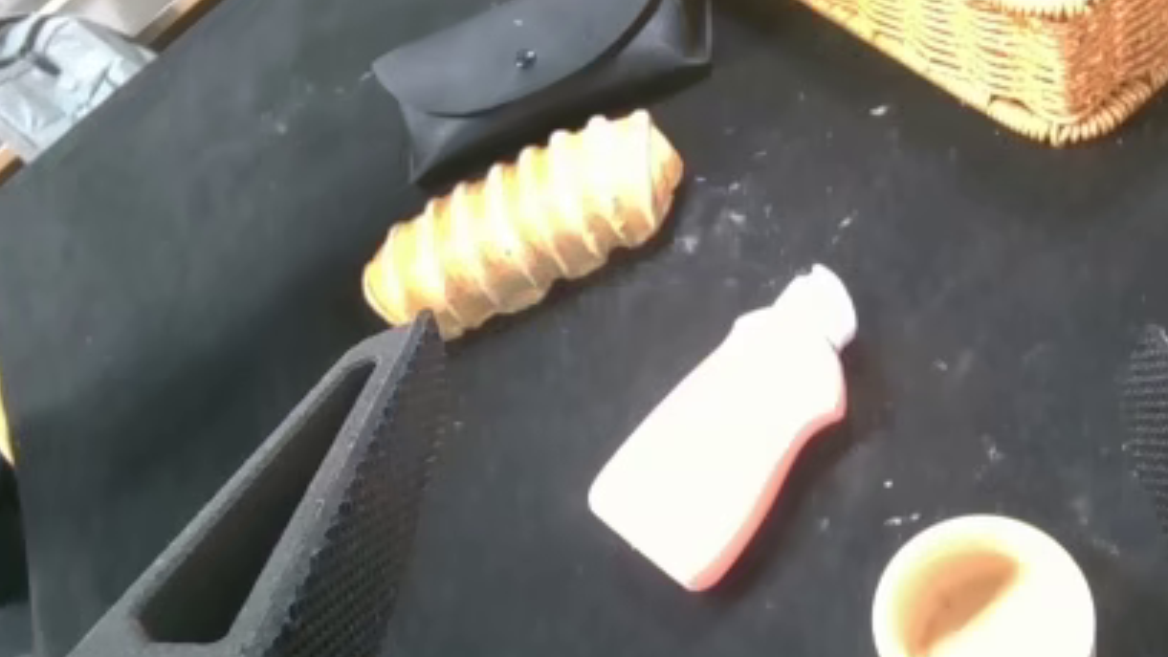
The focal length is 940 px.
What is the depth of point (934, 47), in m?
0.361
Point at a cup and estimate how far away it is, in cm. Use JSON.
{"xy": [985, 609], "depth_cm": 27.1}
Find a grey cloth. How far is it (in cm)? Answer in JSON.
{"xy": [53, 61], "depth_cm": 166.1}
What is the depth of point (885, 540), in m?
0.299
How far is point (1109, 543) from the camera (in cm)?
27.3
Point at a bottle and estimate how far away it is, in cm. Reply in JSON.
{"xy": [684, 489], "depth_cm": 30.3}
